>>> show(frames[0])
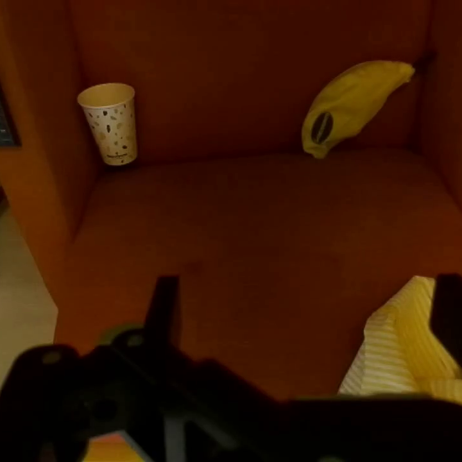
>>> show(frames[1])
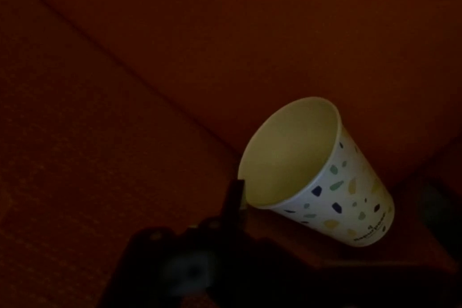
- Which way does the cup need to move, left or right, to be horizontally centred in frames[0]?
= right
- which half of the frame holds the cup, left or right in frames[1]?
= right
